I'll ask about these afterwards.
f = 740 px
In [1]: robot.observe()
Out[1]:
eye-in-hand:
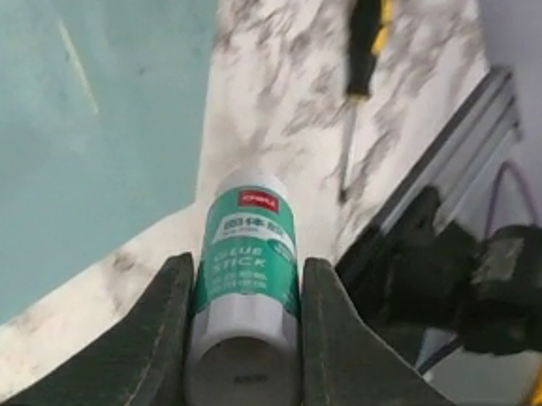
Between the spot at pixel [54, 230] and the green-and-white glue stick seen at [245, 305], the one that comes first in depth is the green-and-white glue stick seen at [245, 305].
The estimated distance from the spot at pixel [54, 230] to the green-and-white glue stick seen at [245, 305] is 24 cm.
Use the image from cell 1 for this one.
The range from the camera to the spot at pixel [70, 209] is 34 cm.
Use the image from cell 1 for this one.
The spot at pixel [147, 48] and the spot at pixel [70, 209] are 8 cm apart.
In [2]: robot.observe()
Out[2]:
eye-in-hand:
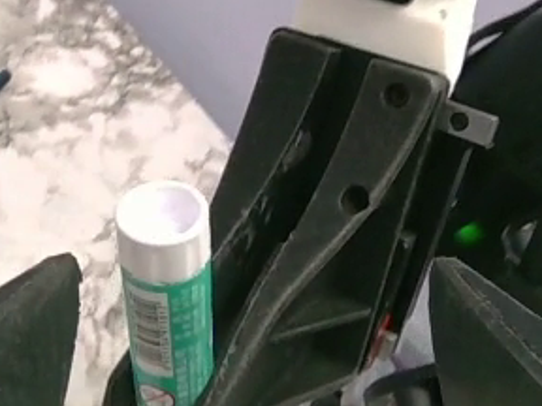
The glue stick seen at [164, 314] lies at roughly 16 cm from the camera.
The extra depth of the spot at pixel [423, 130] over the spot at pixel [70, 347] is 7 cm.
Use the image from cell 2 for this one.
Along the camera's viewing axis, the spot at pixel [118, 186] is 63 cm out.
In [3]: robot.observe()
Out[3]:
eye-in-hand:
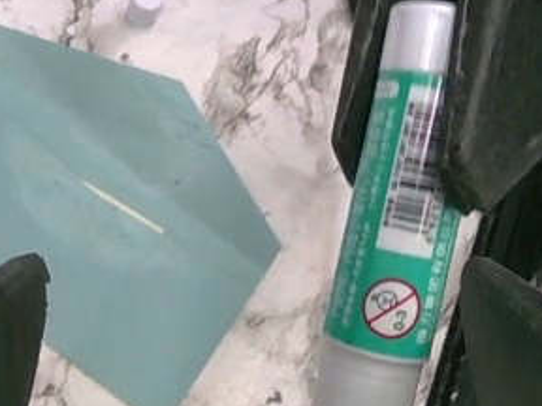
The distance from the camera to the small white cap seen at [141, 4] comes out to 47 cm.
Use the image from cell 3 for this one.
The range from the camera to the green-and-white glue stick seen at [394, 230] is 12 cm.
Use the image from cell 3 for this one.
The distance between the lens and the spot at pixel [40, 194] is 42 cm.
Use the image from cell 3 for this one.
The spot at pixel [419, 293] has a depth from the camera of 12 cm.
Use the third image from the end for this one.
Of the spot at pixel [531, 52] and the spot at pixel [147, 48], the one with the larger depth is the spot at pixel [531, 52].
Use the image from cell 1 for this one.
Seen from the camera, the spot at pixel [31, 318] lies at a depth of 33 cm.
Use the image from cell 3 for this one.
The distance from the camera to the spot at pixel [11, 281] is 13 cm.
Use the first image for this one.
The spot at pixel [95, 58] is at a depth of 34 cm.
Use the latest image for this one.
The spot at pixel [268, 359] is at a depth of 44 cm.
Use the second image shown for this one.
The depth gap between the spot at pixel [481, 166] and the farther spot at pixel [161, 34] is 49 cm.
